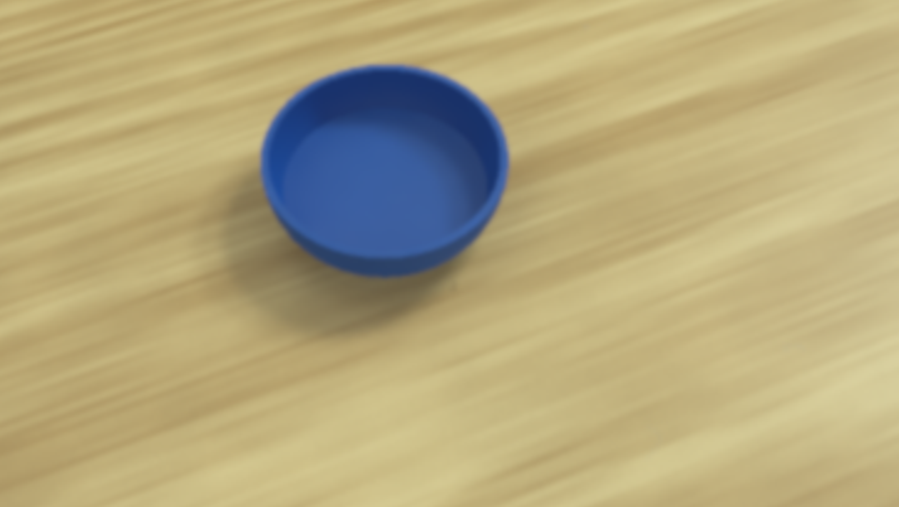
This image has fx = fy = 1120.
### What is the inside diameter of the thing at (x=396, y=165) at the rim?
approx. 2.3 inches

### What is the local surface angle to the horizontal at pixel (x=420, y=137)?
approx. 0 deg

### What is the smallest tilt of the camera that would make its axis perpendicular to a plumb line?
approx. 56 deg

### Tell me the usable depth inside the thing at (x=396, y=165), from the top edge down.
approx. 0.5 inches

